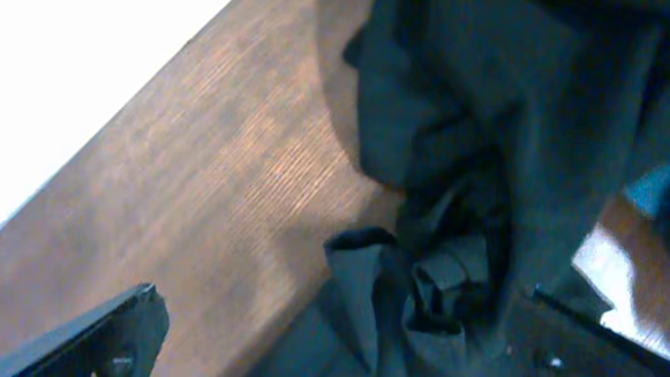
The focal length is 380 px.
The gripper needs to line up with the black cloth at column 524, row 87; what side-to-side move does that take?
77mm to the right.
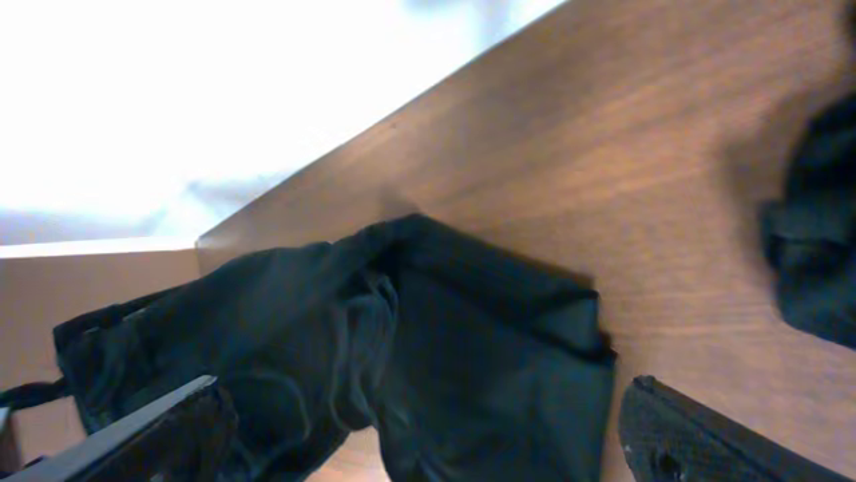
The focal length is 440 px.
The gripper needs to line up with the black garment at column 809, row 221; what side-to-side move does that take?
166mm to the right.
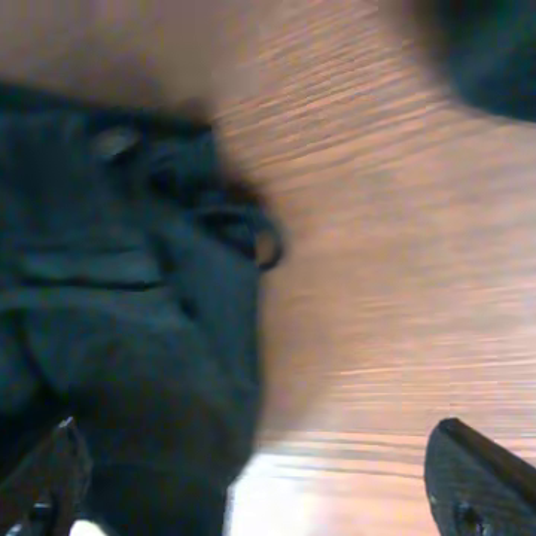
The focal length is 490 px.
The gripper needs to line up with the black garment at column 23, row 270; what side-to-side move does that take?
100mm to the left.
